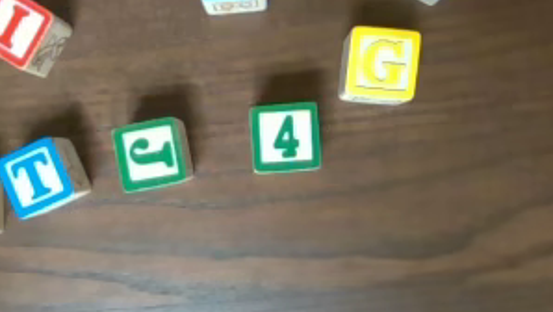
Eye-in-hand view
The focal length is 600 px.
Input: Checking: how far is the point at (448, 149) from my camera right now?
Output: roughly 305 mm
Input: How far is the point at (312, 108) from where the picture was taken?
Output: roughly 274 mm
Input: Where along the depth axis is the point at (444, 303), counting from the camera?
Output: roughly 305 mm
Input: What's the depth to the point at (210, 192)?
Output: roughly 303 mm
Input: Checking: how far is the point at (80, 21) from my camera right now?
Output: roughly 302 mm
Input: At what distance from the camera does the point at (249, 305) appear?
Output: roughly 303 mm
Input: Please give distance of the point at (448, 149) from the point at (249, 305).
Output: roughly 125 mm
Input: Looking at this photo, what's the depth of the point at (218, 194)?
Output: roughly 303 mm
